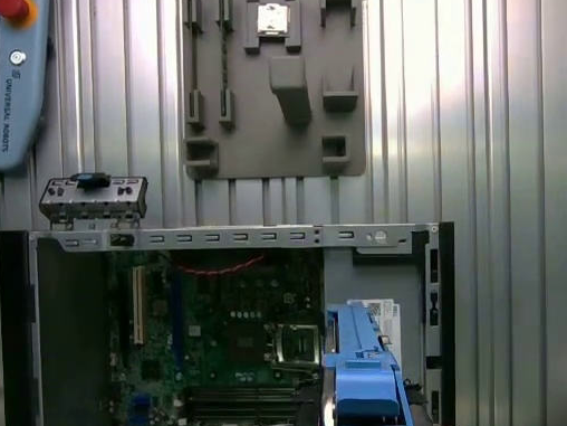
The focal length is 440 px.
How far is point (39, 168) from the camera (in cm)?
51.8
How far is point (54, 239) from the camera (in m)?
0.36
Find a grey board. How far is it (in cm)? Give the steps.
Position in the image: (265, 147)
Edge pixels: (184, 80), (363, 76)
Size in the image = sqrt((363 - 184)^2 + (80 - 76)^2) = 179 px
Real size: about 20.3 cm
Depth = focal length * real size / size in the image = 440 * 20.3 / 179 = 49.9 cm
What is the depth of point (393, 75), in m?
0.51
